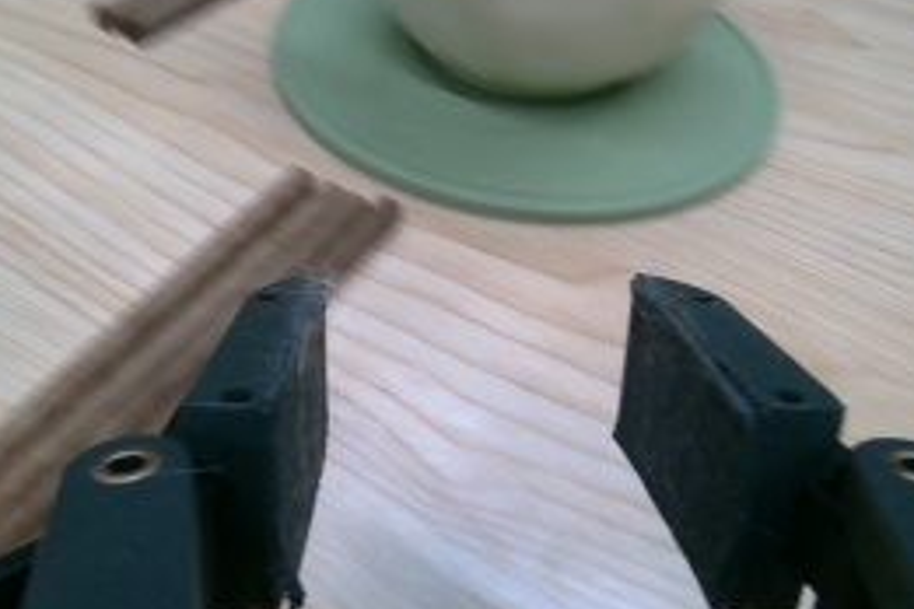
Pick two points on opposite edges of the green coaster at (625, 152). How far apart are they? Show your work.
Actual size ≈ 14.8 cm
Edge pixels: (274, 64), (769, 141)
Apparent size = √((769 − 274)² + (141 − 64)²) = 501 px
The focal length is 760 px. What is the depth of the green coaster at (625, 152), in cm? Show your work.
Depth = focal length × actual size / apparent size = 760 × 14.8 / 501 = 22.5 cm
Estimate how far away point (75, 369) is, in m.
0.16
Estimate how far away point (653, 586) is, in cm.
13.5
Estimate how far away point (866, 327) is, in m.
0.18
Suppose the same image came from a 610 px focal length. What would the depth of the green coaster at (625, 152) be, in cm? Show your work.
Depth = focal length × actual size / apparent size = 610 × 14.8 / 501 = 18.0 cm
